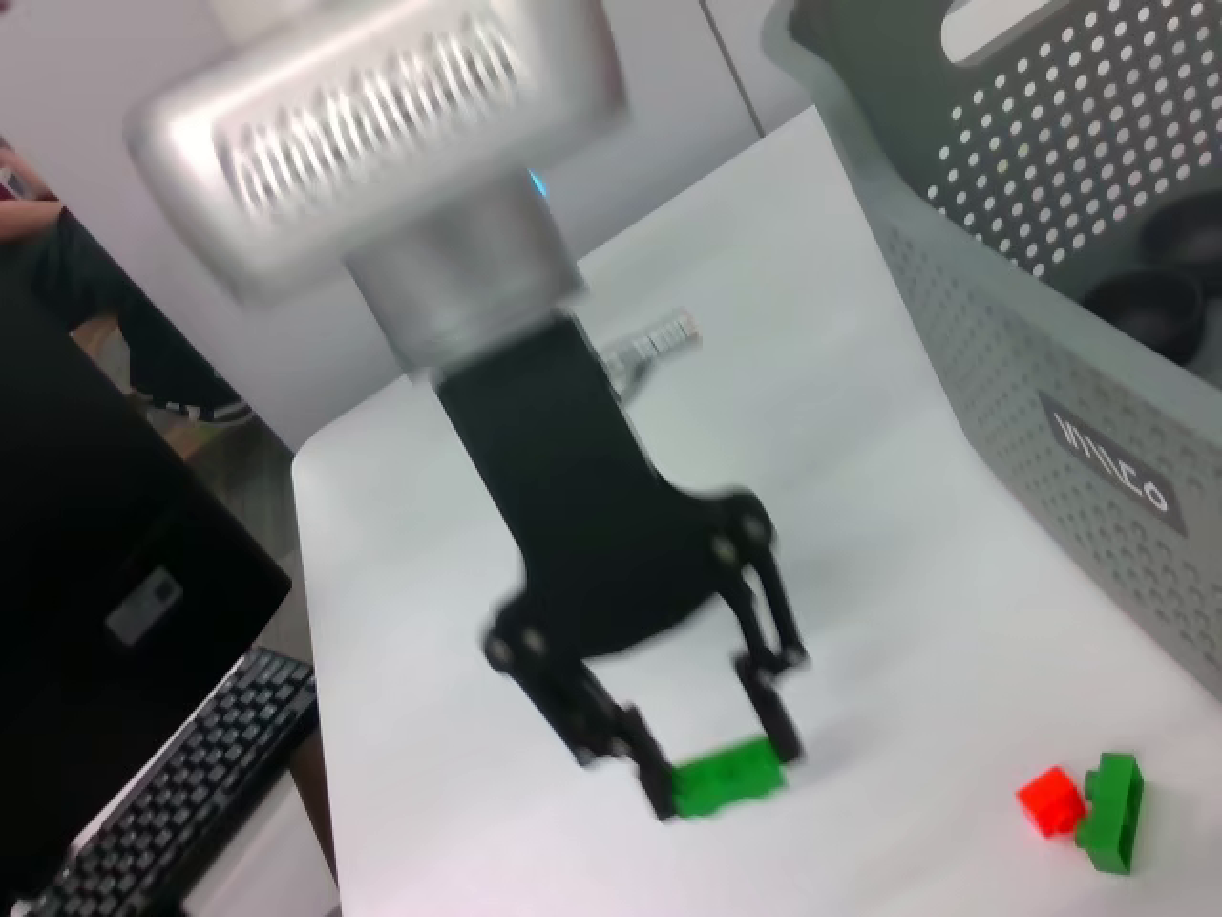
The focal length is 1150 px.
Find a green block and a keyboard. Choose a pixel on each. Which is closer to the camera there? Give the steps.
Green block: pixel (728, 778), depth ≈ 37.6 cm
Keyboard: pixel (172, 803), depth ≈ 85.0 cm
Depths: 37.6 < 85.0
Closer to the camera: green block
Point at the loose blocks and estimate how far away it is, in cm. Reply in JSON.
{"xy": [1079, 807], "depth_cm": 34.3}
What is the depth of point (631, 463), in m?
0.322
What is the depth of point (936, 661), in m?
0.412
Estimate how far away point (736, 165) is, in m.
0.741
